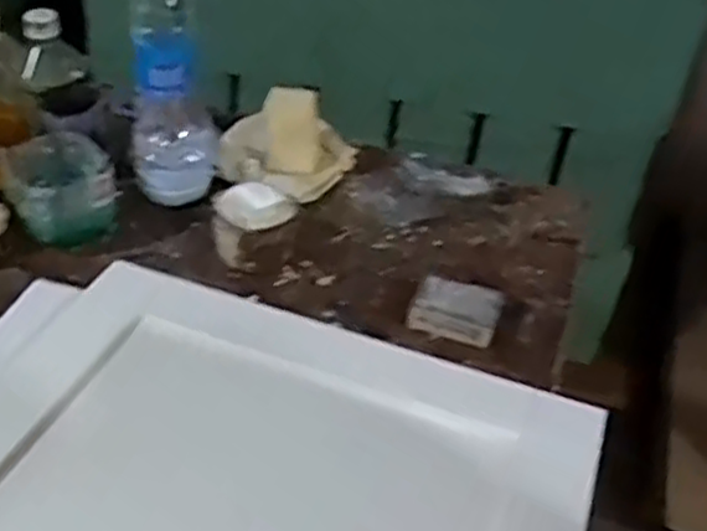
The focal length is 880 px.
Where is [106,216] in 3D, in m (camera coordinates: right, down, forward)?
(-0.212, -0.042, 0.745)

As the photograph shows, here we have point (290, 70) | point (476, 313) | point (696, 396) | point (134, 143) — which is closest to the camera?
point (476, 313)

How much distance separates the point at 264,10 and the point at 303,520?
964 millimetres

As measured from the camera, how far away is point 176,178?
31.29 inches

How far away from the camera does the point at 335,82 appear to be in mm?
1418

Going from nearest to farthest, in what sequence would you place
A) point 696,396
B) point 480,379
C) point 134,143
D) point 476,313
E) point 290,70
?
point 480,379 < point 476,313 < point 134,143 < point 290,70 < point 696,396

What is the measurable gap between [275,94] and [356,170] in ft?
0.402

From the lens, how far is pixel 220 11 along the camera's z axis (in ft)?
4.634

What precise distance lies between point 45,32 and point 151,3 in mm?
106

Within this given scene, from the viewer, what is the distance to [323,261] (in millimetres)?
779

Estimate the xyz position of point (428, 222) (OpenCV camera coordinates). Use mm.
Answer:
(71, -41, 838)

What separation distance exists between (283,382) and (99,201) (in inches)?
10.63

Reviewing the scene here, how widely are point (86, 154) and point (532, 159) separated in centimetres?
90.4

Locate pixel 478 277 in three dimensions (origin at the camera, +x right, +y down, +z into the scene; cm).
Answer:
(10.8, 1.0, 76.5)

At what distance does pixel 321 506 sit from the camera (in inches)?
22.88

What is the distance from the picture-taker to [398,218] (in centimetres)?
85.4

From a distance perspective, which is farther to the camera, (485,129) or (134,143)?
(485,129)

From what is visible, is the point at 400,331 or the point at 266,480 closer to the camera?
the point at 266,480

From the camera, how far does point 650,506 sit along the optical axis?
1522 mm

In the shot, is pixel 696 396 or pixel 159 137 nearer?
pixel 159 137

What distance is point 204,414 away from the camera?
582mm

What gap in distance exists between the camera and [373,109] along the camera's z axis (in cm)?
145.2

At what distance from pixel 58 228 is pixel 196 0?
0.822 metres
